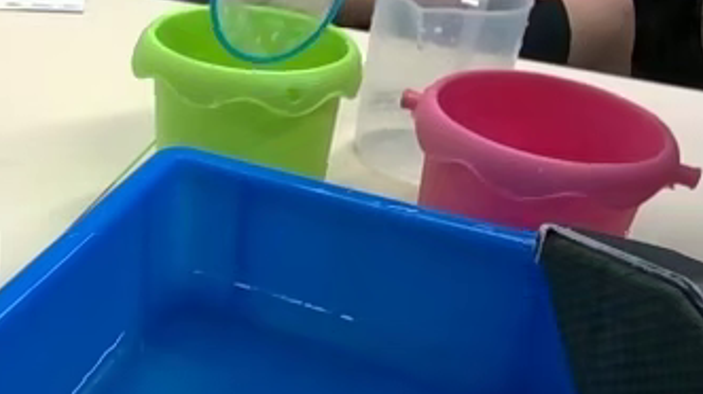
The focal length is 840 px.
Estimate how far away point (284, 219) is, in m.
0.329
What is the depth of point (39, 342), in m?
0.269
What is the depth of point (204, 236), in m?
0.342
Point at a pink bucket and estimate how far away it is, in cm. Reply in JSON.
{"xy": [555, 128], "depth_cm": 43.1}
